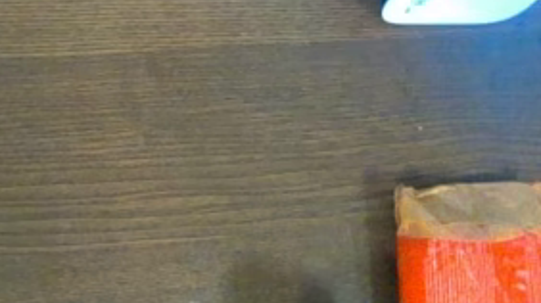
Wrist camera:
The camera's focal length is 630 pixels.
(1) Looking at this photo, is pixel (236, 257) or pixel (440, 43) farther from where the picture was taken?
Solution: pixel (440, 43)
(2) Looking at this photo, is pixel (8, 231) or pixel (470, 158) farther from where the picture was taken?
Solution: pixel (470, 158)
(3) Find the depth of pixel (240, 0). Measure in centimetres.
Solution: 36.3
(4) Depth of pixel (50, 150) from the viewer, in centimetres?
Solution: 31.9
(5) How far does pixel (196, 284) lie from the point of view of this shot, in centimetres?
Solution: 32.8
(6) dist pixel (236, 257) to pixel (470, 158), in centimetres?
Solution: 15.2
